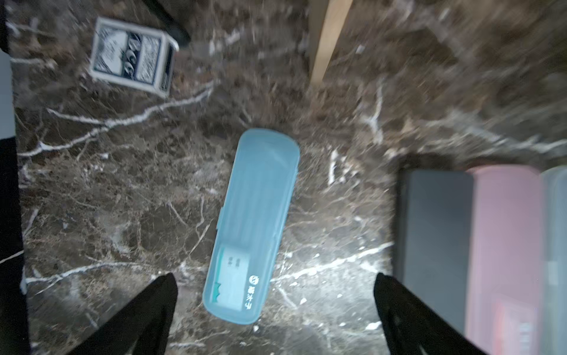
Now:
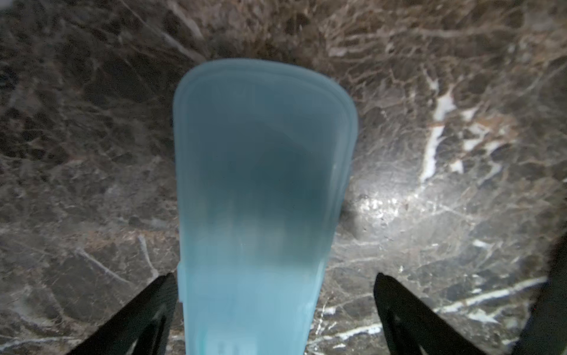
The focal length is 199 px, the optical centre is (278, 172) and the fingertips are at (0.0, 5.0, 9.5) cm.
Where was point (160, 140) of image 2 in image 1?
[226, 153]
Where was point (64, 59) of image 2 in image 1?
[200, 121]
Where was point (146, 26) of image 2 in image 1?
[233, 115]
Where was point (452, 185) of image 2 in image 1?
[341, 187]
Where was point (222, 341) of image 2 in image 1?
[231, 256]
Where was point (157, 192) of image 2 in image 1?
[217, 176]
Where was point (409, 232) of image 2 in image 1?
[326, 209]
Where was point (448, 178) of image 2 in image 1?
[339, 184]
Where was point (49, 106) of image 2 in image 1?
[187, 135]
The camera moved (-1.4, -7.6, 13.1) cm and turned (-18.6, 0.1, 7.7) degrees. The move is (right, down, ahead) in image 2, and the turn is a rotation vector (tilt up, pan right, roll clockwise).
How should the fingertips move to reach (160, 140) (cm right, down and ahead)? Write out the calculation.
Match in image 1: (226, 153)
Lens distortion: small
Without the rotation = (226, 153) rotated by (18.6, -0.1, -7.7) degrees = (214, 92)
Disparity in x = 214 - 160 = 54 px
Pixels from centre = 214 - 278 = -64 px
Depth = (focal length * move right - pixels from centre * move ahead) / disparity = (199 * (-1.4) - (-64) * 13.1) / 54 = (-278.6 - (-838.4)) / 54 = 559.8 / 54 = 10.4 cm
Right of the camera = (x - centre x) * depth / focal length = (160 - 278) * 10.4 / 199 = -6.2 cm
Down from the camera = (y - centre y) * depth / focal length = (140 - 172) * 10.4 / 199 = -1.7 cm
From the fingertips = (right, down, depth) - fingertips = (-6.2, -1.7, 10.4) - (0.0, 5.0, 9.5) = (-6.2, -6.7, 0.9) cm
Would closing now pinch that exact spot? no
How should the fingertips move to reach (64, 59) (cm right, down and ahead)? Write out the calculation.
Match in image 1: (200, 121)
Lens distortion: small
Without the rotation = (200, 121) rotated by (18.6, -0.1, -7.7) degrees = (177, 57)
Disparity in x = 177 - 64 = 113 px
Pixels from centre = 177 - 278 = -101 px
Depth = (focal length * move right - pixels from centre * move ahead) / disparity = (199 * (-1.4) - (-101) * 13.1) / 113 = (-278.6 - (-1323.1)) / 113 = 1044.5 / 113 = 9.2 cm
Right of the camera ~ -9.9 cm
Down from the camera ~ -4.9 cm
From the fingertips = (right, down, depth) - fingertips = (-9.9, -4.9, 9.2) - (0.0, 5.0, 9.5) = (-9.9, -9.9, -0.3) cm
Would closing now pinch that exact spot? no
